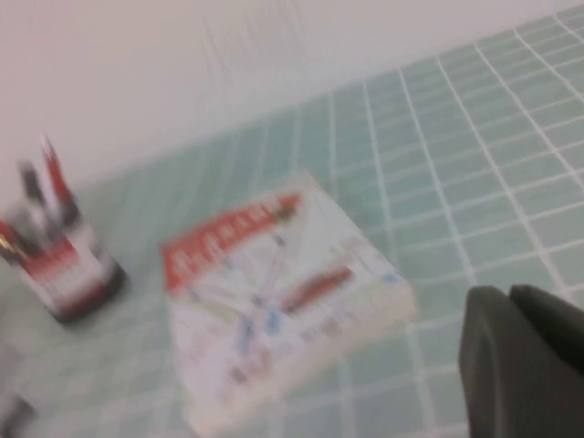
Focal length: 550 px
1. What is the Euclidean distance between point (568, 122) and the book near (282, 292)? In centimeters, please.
Approximately 28.5 cm.
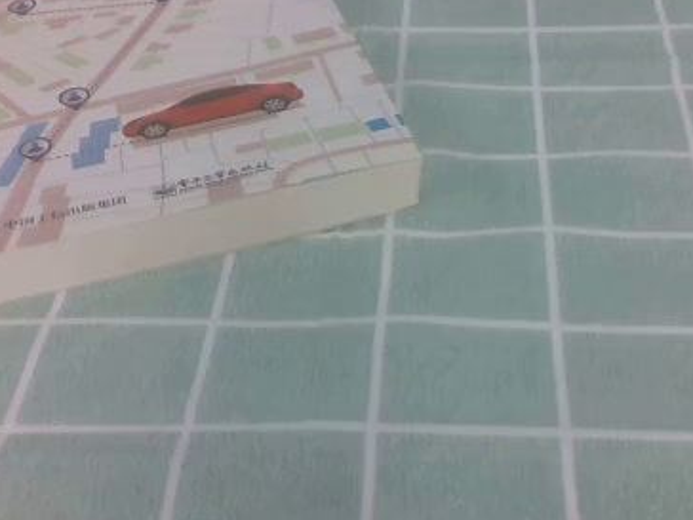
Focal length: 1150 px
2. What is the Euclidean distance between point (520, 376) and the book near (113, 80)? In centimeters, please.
Approximately 18.2 cm.
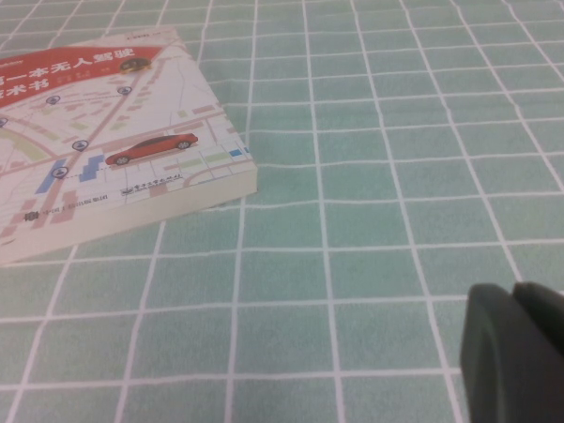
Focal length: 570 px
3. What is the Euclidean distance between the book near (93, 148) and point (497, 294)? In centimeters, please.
Approximately 31.7 cm.
